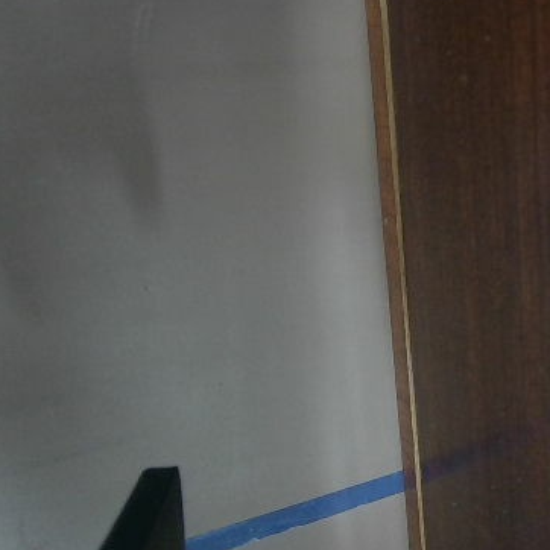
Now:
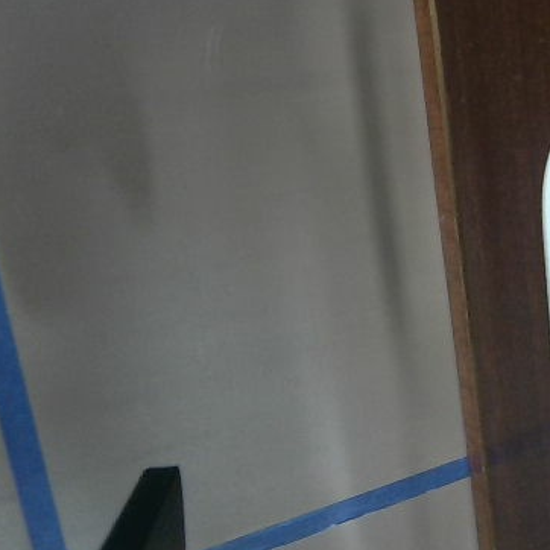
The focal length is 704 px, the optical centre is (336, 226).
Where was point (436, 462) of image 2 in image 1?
[369, 476]
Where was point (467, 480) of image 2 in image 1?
[400, 496]
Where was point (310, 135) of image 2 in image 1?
[246, 127]
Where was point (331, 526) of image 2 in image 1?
[253, 540]
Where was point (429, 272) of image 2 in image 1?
[369, 278]
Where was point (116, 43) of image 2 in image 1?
[32, 15]
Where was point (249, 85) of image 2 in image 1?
[181, 70]
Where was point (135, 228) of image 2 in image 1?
[48, 217]
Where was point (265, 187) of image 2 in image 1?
[194, 180]
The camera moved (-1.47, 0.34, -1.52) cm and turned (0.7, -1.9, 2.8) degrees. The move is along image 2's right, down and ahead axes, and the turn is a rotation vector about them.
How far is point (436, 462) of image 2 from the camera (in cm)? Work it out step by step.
Match in image 1: (369, 476)
Lens distortion: small
Corrected for the turn = (369, 476) rotated by (-0.7, 1.9, -2.8) degrees = (405, 484)
Disparity in x = 405 - 436 = -31 px
Pixels from centre = 405 - 336 = 69 px
Depth = (focal length * move right - pixels from centre * move ahead) / disparity = (704 * (-1.47) - 69 * (-1.52)) / (-31) = (-1034.88 - (-104.88)) / (-31) = -930 / (-31) = 30.0 cm
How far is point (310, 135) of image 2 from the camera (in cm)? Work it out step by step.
Match in image 1: (246, 127)
Lens distortion: small
Corrected for the turn = (246, 127) rotated by (-0.7, 1.9, -2.8) degrees = (265, 140)
Disparity in x = 265 - 310 = -45 px
Pixels from centre = 265 - 336 = -71 px
Depth = (focal length * move right - pixels from centre * move ahead) / disparity = (704 * (-1.47) - (-71) * (-1.52)) / (-45) = (-1034.88 - 107.92) / (-45) = -1142.8 / (-45) = 25.4 cm
